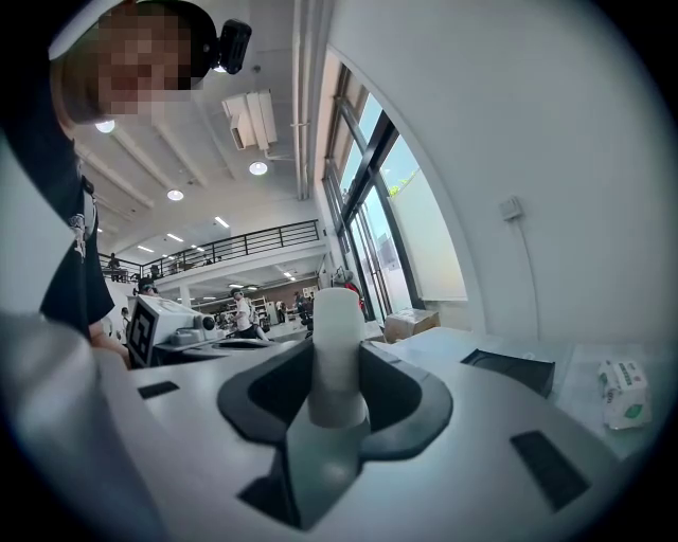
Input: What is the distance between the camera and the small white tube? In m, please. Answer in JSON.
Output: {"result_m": 0.10}
